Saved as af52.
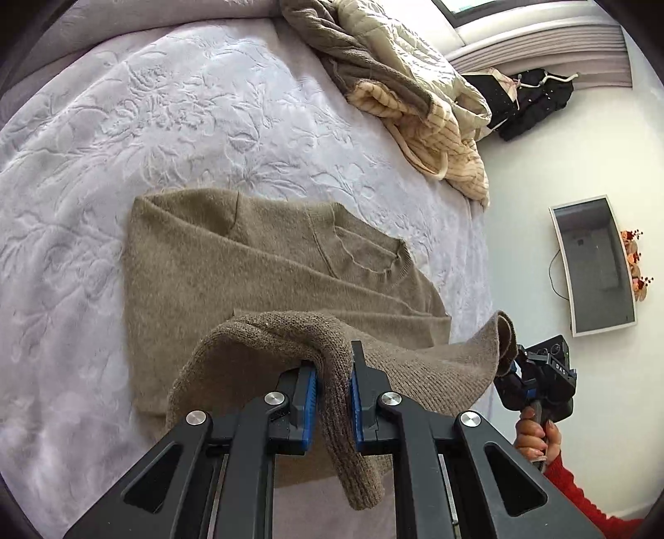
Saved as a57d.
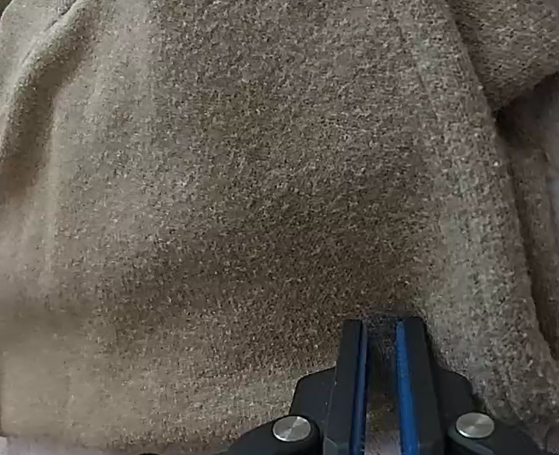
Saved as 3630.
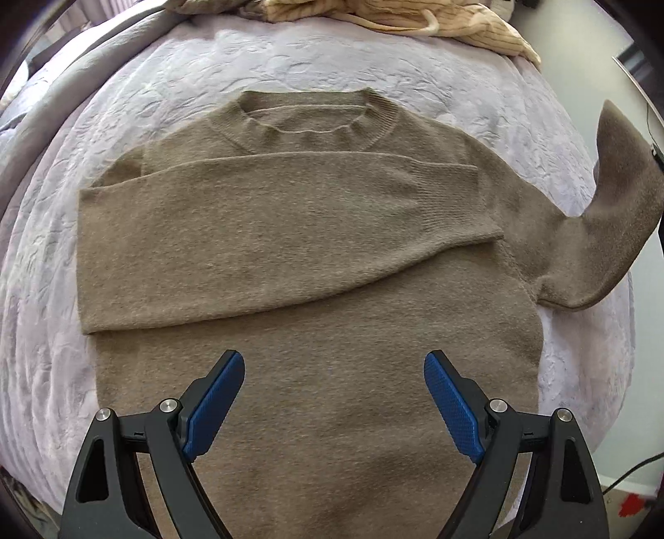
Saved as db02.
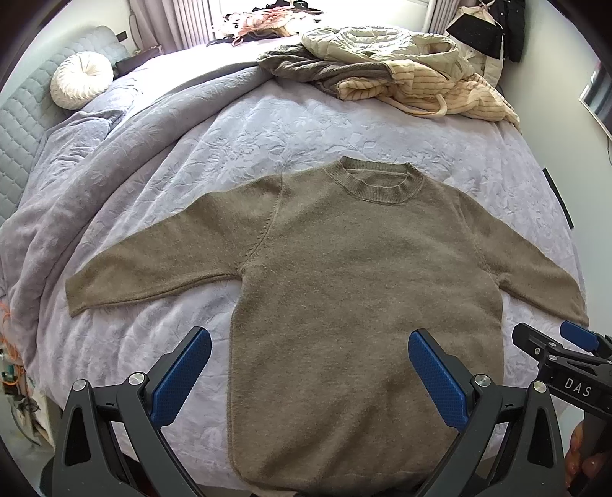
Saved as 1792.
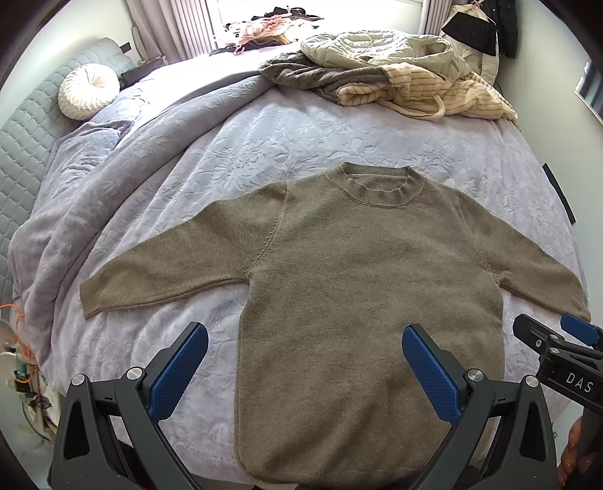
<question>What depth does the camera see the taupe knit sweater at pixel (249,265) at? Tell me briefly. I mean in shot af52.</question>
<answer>19.6 cm from the camera.</answer>
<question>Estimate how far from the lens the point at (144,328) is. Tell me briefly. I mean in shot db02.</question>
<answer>It's 29.1 cm away.</answer>
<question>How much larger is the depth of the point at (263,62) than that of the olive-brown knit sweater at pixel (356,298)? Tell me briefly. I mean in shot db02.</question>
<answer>Estimated 16.6 cm.</answer>
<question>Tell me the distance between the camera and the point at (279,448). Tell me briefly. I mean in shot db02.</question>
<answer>The point at (279,448) sits about 21.7 cm away.</answer>
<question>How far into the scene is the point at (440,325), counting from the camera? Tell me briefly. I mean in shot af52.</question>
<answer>Looks like 36.2 cm.</answer>
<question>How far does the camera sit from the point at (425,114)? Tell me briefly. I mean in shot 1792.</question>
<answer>I'd say 44.4 cm.</answer>
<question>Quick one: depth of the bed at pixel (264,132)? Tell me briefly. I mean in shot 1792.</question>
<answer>The bed at pixel (264,132) sits about 46.6 cm away.</answer>
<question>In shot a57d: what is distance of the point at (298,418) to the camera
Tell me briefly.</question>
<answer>Roughly 8.0 cm.</answer>
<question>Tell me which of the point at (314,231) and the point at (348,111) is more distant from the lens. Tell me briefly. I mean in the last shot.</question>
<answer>I'd go with the point at (348,111).</answer>
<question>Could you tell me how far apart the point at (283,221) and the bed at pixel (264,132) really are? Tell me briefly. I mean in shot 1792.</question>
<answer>Around 25.0 cm.</answer>
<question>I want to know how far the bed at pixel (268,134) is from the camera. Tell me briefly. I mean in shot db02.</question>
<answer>Looks like 42.6 cm.</answer>
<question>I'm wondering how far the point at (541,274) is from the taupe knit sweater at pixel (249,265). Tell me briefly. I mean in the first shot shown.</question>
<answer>Close to 115.7 cm.</answer>
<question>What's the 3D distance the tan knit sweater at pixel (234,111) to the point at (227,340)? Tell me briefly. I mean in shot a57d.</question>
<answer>I get 6.3 cm.</answer>
